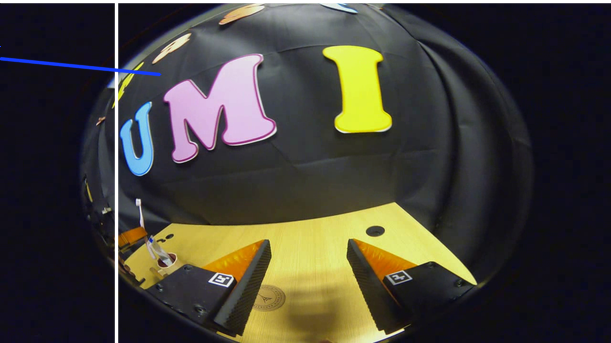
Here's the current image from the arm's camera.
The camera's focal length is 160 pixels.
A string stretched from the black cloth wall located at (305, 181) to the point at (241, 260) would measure 35 cm.
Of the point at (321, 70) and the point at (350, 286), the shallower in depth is the point at (350, 286).
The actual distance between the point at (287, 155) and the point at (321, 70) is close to 28 cm.
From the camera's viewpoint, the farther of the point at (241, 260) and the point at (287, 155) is the point at (287, 155).
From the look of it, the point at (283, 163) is 41 cm from the camera.
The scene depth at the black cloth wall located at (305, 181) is 44 cm.
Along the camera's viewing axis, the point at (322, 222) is 48 cm out.
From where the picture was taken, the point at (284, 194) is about 46 cm away.
